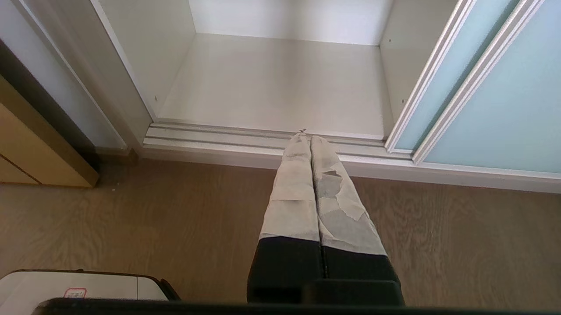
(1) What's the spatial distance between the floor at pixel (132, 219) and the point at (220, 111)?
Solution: 0.403 m
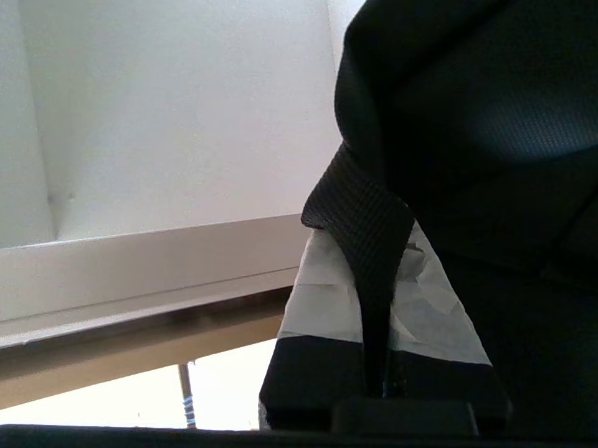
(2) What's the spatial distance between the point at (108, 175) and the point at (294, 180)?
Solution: 0.257 m
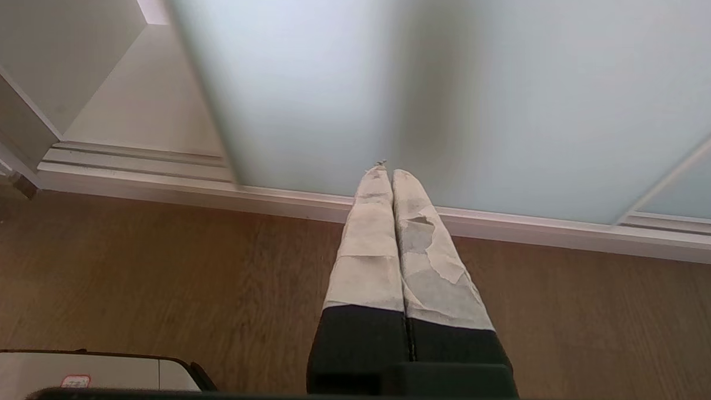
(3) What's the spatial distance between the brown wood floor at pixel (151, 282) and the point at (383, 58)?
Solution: 0.629 m
